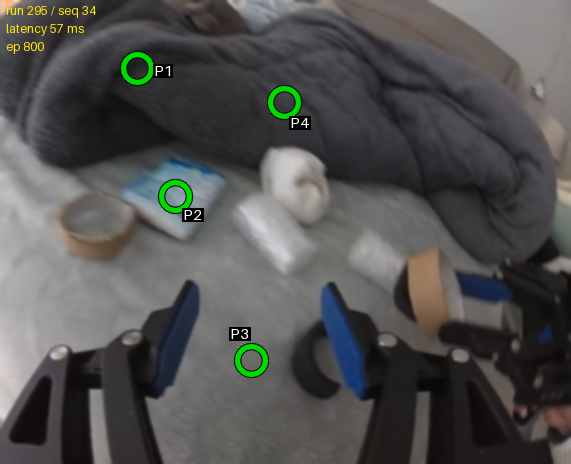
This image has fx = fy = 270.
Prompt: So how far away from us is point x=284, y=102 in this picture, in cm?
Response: 23.3 centimetres.

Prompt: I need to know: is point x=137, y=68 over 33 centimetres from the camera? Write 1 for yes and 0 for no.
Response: 0

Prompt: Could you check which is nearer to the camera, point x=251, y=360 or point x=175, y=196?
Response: Point x=251, y=360.

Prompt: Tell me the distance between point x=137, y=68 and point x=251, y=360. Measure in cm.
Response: 20.4 centimetres.

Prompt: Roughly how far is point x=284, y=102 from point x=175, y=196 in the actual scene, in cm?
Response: 13.7 centimetres.

